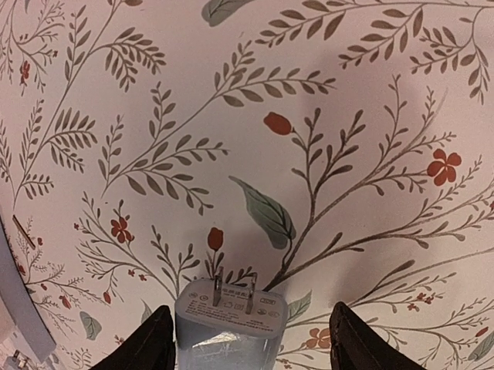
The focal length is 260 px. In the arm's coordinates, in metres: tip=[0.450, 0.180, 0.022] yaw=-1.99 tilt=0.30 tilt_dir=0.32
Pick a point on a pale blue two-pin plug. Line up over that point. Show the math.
Pale blue two-pin plug: at (228, 324)
Going straight down, the gripper lands at: (251, 318)
Gap right in the image ≈ -0.006 m
Gap up in the image ≈ 0.006 m, ignoring height (the point only appears below the landing spot because of the viewpoint)
Image right, in the arm's axes = (cos(yaw), sin(yaw)) = (cos(-1.99), sin(-1.99)) = (-0.407, -0.913)
Image up, in the arm's axes = (-sin(yaw), cos(yaw)) = (0.913, -0.407)
Move = gap right · image right + gap up · image up = -0.006 · (-0.407, -0.913) + 0.006 · (0.913, -0.407) = (0.008, 0.003) m
Target = tip + move = (0.450, 0.180) + (0.008, 0.003) = (0.458, 0.183) m
Length of the move = √(0.008² + 0.003²) = 0.009 m
Already lined up (within 0.02 m)? 0.009 < 0.02, so yes
